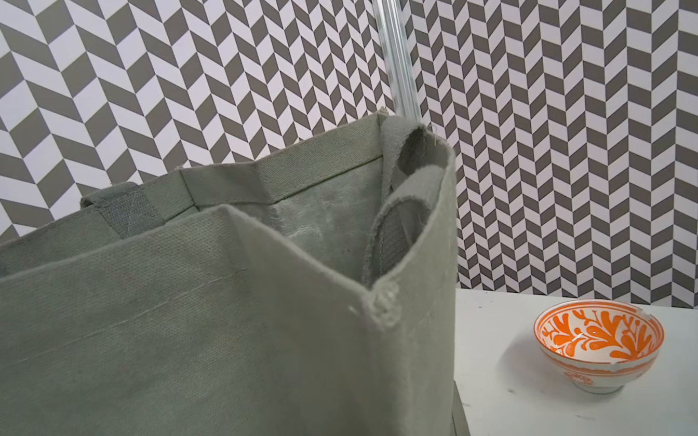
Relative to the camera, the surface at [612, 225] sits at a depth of 508 mm.
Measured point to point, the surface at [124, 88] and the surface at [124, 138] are 47 mm apart.
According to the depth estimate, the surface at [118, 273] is 132 mm from the camera.
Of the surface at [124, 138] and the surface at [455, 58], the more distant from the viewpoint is the surface at [455, 58].
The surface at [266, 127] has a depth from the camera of 490 mm.
